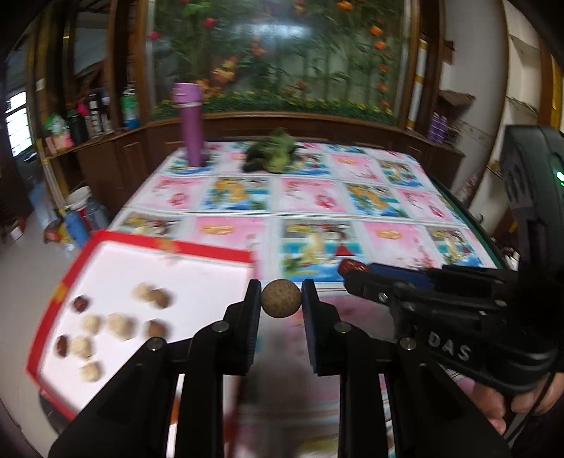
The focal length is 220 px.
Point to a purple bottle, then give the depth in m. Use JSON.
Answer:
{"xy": [190, 123], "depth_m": 0.435}

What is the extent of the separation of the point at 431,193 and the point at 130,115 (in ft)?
5.24

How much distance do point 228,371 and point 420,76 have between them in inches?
73.35

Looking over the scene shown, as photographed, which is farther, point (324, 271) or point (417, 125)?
point (417, 125)

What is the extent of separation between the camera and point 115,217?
1.34 meters

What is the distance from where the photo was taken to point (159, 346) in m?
0.06

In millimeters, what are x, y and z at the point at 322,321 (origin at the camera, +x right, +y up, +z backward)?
(17, -36, -81)

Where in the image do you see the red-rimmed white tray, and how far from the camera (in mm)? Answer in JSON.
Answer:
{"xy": [169, 248], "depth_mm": 259}

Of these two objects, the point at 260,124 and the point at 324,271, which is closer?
the point at 324,271

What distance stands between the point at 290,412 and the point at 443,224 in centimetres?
45.4

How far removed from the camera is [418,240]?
13.11 inches

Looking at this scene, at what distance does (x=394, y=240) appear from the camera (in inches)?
12.89

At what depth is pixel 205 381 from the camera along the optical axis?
4.8 cm

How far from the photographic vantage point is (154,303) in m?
0.21

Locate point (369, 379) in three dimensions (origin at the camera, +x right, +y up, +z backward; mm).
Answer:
(26, -43, -48)

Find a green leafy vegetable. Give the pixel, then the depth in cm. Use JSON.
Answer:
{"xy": [275, 155], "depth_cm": 44.7}

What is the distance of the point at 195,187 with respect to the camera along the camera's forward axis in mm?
425

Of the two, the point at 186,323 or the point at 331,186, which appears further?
the point at 331,186

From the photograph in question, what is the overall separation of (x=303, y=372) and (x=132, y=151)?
59.97 inches

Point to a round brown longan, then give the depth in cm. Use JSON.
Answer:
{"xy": [281, 298], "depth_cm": 10.2}

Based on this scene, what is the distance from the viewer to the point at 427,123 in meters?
1.18
